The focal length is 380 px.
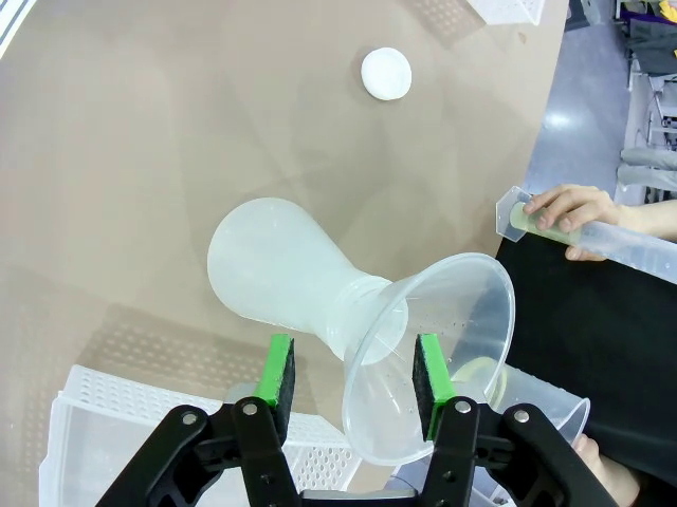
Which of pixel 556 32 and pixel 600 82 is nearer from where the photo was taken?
pixel 556 32

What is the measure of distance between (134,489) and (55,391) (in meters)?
0.275

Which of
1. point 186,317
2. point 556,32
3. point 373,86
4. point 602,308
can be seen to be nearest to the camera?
point 186,317

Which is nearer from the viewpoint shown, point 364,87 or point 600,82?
point 364,87

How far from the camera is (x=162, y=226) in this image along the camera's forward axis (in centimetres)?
28.0

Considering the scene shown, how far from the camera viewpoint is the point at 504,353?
0.176 m

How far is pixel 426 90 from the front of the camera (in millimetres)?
384

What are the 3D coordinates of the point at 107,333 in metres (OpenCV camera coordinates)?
(-0.192, 0.060, 0.271)

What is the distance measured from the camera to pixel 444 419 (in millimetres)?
95

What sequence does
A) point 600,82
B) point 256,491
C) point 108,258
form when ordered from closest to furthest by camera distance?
point 256,491, point 108,258, point 600,82

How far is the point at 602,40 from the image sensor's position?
7.053ft

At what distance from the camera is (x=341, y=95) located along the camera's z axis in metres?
0.335

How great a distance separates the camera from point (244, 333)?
0.337 meters

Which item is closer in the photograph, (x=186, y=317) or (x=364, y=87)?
(x=186, y=317)

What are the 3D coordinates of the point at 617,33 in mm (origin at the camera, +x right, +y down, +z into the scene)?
(2422, -1998, 2272)

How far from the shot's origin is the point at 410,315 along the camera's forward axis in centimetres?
19.9

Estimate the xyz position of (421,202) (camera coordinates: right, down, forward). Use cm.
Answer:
(8.9, -6.5, 41.2)

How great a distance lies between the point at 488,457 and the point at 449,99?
400mm

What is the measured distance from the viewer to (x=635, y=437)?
319 millimetres

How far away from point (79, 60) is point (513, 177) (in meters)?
0.522

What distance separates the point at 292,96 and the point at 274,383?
0.879ft

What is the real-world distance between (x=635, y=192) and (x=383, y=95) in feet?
12.436

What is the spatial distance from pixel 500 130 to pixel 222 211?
1.220 ft
